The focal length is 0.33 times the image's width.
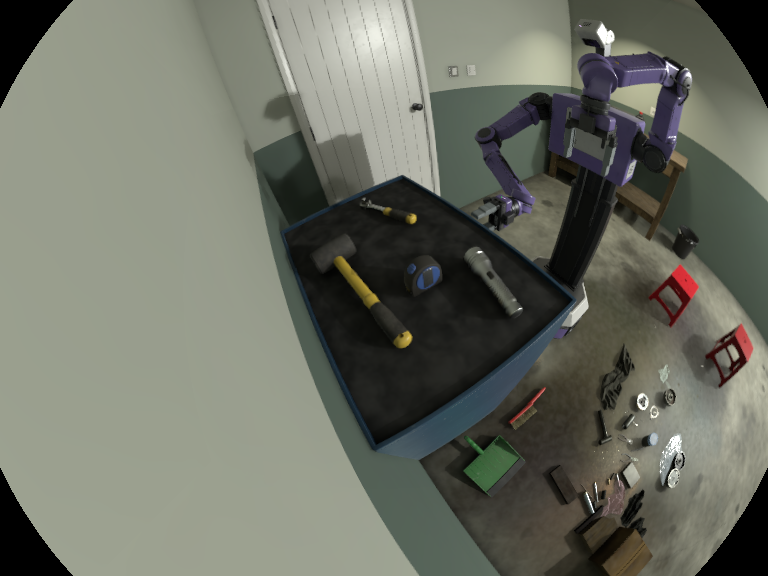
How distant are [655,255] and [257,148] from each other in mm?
3301

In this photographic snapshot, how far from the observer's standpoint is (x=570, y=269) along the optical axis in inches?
45.19

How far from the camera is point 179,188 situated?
0.462ft

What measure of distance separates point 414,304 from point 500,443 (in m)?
1.042

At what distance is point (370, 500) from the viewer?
7.21 inches

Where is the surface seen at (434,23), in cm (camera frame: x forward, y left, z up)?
(100.2, -33.1, 173.1)

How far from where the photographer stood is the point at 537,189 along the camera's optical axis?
2.258 meters

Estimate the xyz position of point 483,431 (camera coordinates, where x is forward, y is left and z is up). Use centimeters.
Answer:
(107.8, -50.0, -72.1)

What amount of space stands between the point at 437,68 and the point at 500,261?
1620 mm

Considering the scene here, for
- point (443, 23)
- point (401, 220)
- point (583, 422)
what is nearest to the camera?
point (401, 220)

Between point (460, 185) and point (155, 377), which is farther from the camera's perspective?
point (460, 185)

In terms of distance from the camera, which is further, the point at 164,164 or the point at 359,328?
the point at 359,328

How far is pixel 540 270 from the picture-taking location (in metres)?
0.466

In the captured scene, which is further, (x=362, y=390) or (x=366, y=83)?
(x=366, y=83)

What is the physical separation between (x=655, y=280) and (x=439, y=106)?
226.3 cm

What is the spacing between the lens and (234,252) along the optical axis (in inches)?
8.93

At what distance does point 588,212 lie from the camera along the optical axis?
88.1 cm

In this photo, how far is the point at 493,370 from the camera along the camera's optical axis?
1.203 feet

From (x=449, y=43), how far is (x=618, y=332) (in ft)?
7.407

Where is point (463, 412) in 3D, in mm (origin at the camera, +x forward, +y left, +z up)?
(482, -169, -265)

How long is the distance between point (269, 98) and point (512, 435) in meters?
2.162

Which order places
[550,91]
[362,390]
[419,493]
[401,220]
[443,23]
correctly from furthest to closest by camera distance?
[550,91] → [443,23] → [401,220] → [419,493] → [362,390]

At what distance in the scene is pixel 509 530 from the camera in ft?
2.315
